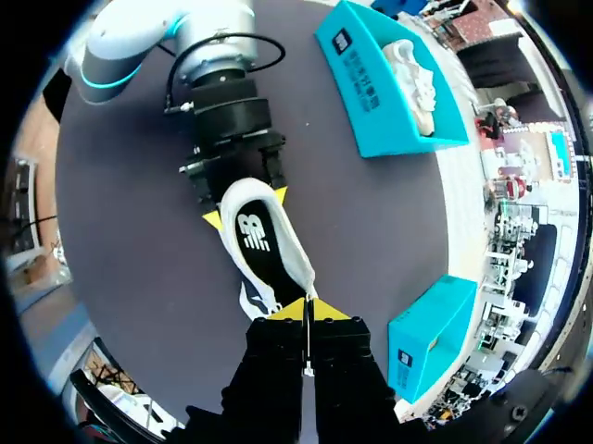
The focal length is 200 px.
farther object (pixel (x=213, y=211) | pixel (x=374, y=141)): Pixel (x=374, y=141).
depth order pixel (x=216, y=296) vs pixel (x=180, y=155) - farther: Pixel (x=216, y=296).
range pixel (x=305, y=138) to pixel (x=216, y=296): 30.4 cm.
